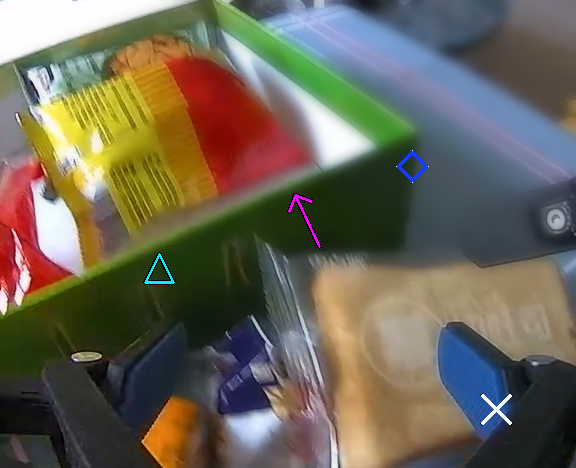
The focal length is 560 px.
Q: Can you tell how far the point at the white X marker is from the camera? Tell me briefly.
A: That's 9.9 cm.
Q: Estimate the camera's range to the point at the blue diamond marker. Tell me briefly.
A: Looks like 23.7 cm.
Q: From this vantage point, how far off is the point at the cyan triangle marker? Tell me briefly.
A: The point at the cyan triangle marker sits about 19.2 cm away.
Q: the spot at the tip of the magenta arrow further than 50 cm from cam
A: no
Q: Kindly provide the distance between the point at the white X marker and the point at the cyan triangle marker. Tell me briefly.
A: 12.7 cm or so.
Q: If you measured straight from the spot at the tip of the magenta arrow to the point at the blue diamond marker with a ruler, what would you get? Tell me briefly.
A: Somewhere around 6.0 cm.
